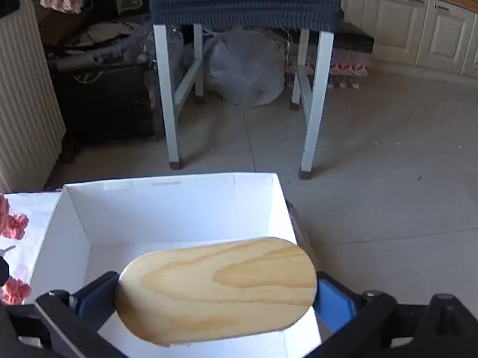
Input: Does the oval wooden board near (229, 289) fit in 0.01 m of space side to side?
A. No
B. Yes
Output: A
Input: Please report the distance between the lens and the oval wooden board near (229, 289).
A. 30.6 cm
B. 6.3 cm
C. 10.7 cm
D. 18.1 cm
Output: C
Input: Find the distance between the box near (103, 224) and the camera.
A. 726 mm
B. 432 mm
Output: B
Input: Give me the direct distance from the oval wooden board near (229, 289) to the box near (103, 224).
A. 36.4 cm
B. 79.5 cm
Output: A
